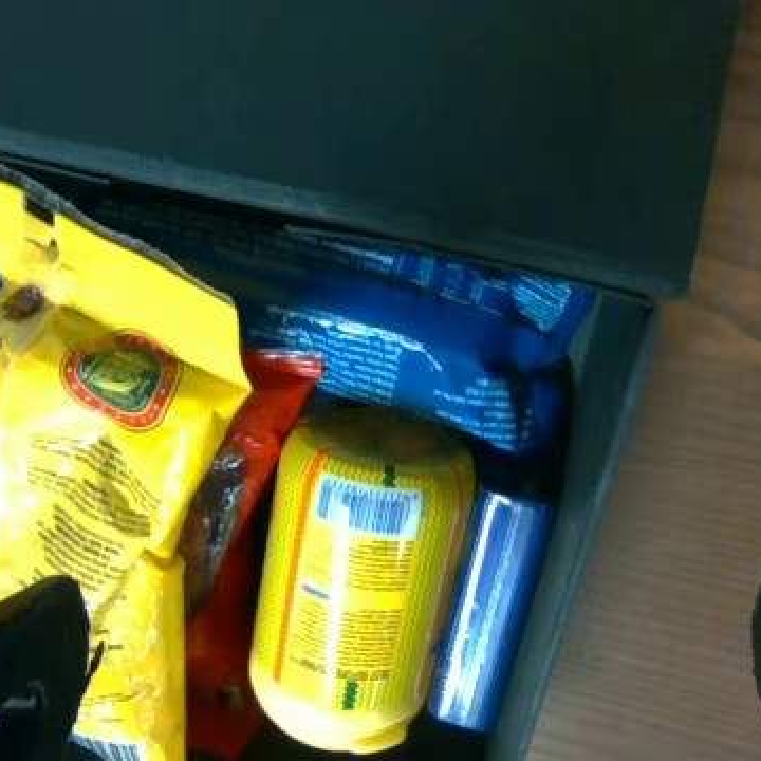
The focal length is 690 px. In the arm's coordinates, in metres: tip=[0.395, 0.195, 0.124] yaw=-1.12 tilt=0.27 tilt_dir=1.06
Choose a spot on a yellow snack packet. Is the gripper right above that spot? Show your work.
Yellow snack packet: pixel (81, 387)
Spot straight below the gripper: (467, 430)
Gap right in the image ≈ -0.088 m
Gap up in the image ≈ 0.018 m
Image right, in the arm's axes = (cos(yaw), sin(yaw)) = (cos(-1.12), sin(-1.12)) = (0.436, -0.900)
Image up, in the arm's axes = (-sin(yaw), cos(yaw)) = (0.900, 0.436)
Move = gap right × image right + gap up × image up = -0.088 × (0.436, -0.900) + 0.018 × (0.900, 0.436) = (-0.022, 0.087) m
New position = tip + move = (0.395, 0.195) + (-0.022, 0.087) = (0.373, 0.282) m
Length of the move = √((-0.022)² + 0.087²) = 0.090 m
Lined up (within 0.02 m)? 0.090 ≥ 0.02, so no
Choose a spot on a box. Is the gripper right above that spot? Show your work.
Box: pixel (489, 130)
Spot straight below the gripper: (467, 430)
Gap right in the image ≈ 0.006 m
Gap up in the image ≈ 0.074 m
Image right, in the arm's axes = (cos(yaw), sin(yaw)) = (cos(-1.12), sin(-1.12)) = (0.436, -0.900)
Image up, in the arm's axes = (-sin(yaw), cos(yaw)) = (0.900, 0.436)
Move = gap right × image right + gap up × image up = 0.006 × (0.436, -0.900) + 0.074 × (0.900, 0.436) = (0.069, 0.027) m
New position = tip + move = (0.395, 0.195) + (0.069, 0.027) = (0.464, 0.222) m
Length of the move = √(0.069² + 0.027²) = 0.074 m
Lined up (within 0.02 m)? 0.074 ≥ 0.02, so no
